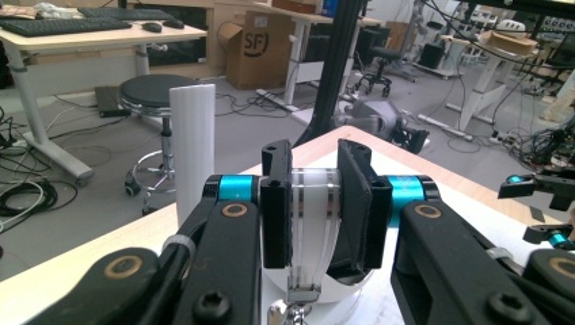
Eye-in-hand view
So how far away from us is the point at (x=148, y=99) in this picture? Roughly 99cm
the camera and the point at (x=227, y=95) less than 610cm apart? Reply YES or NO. YES
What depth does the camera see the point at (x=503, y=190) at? Roughly 36cm
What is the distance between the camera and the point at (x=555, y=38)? Roughly 395cm
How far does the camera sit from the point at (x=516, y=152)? Roughly 234cm
